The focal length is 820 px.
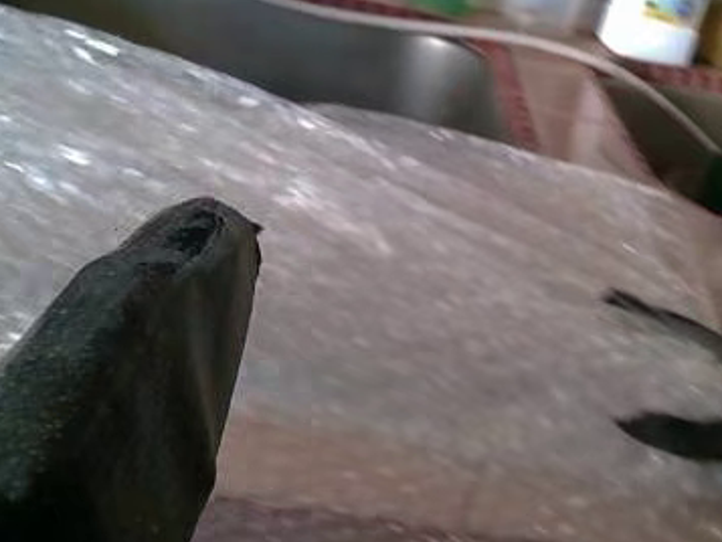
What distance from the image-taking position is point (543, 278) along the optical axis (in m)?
0.315

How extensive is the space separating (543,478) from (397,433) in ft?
0.169

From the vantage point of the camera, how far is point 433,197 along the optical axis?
0.340m

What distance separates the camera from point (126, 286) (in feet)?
0.256

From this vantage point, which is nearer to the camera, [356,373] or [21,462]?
[21,462]

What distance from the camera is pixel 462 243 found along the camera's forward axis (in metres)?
0.319

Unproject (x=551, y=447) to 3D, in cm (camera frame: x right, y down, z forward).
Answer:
(6.4, 5.9, 27.2)

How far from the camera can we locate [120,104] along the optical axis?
364mm

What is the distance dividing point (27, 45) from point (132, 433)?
0.355m

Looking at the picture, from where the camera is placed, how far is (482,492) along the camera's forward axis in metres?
0.280

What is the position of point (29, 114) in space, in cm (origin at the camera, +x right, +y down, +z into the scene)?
(-13.5, -6.5, 34.0)

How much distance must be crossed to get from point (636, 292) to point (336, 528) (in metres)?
0.148

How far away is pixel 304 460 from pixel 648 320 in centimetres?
14.1

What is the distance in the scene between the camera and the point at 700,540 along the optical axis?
0.290 m

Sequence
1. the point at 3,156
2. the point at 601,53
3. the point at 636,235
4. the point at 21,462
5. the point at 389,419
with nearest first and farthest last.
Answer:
the point at 21,462, the point at 389,419, the point at 3,156, the point at 636,235, the point at 601,53

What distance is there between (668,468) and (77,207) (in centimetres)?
22.7

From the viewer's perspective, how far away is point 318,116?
1.192ft

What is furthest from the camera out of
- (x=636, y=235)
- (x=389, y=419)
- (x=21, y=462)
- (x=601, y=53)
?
(x=601, y=53)

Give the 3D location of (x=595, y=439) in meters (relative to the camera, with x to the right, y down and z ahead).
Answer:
(0.079, 0.056, 0.272)

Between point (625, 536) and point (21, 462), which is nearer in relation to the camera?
point (21, 462)

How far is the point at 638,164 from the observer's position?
19.80 inches

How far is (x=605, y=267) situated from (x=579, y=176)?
8.4cm
